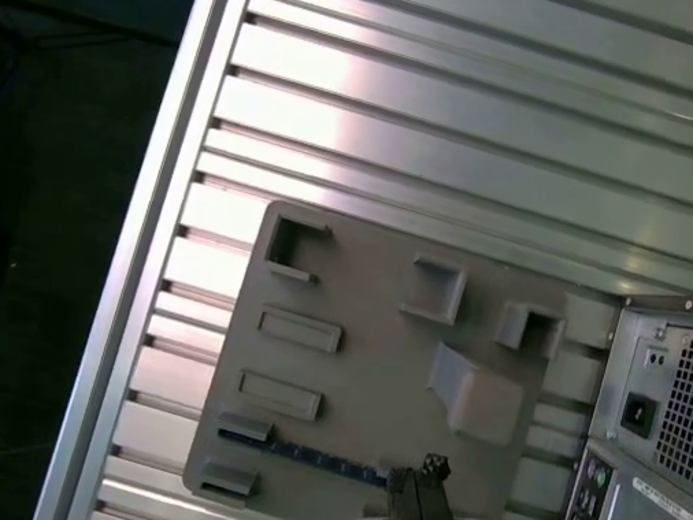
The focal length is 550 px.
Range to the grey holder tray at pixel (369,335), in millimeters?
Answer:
370 mm
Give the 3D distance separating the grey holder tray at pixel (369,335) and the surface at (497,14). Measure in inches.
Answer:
9.7 in
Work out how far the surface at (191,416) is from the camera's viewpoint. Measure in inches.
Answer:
14.9 in
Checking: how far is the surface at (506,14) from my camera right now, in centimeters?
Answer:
38.4 cm
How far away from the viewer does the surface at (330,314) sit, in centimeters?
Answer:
37.2 cm
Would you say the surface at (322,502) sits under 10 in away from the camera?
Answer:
no
